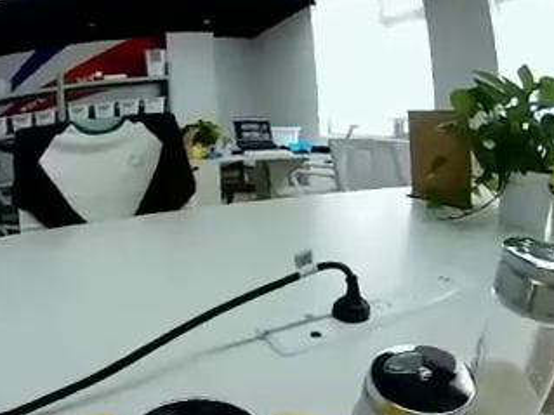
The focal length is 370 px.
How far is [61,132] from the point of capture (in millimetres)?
809

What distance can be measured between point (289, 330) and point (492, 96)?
2.324ft

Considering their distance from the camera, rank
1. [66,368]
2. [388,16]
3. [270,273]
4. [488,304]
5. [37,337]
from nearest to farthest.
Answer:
1. [66,368]
2. [37,337]
3. [488,304]
4. [270,273]
5. [388,16]

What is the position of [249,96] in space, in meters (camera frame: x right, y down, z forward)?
(-0.347, -1.596, 5.084)

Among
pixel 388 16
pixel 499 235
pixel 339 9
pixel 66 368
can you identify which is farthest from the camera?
pixel 339 9

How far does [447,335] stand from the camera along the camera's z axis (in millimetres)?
300

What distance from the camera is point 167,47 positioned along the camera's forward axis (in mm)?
4467

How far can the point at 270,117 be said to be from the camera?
510.6 cm

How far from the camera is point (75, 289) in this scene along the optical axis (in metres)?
0.385

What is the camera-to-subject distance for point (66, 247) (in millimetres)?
557

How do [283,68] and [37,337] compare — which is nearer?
[37,337]

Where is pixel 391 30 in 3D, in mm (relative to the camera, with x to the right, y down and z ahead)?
(1113, -1624, 2975)

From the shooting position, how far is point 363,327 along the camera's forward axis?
0.317 meters

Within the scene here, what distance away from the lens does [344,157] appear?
163.2cm

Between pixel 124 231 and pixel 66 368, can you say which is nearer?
pixel 66 368

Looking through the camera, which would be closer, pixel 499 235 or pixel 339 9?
pixel 499 235

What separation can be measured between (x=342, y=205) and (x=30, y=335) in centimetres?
73.1

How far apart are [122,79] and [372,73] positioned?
2.988 m

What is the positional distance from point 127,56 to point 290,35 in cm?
213.9

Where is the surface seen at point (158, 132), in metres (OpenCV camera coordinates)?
(-0.307, -0.206, 0.930)

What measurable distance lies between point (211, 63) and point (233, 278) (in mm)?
4859

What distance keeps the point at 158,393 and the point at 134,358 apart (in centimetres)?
3.0

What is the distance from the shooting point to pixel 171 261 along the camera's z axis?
0.492 metres
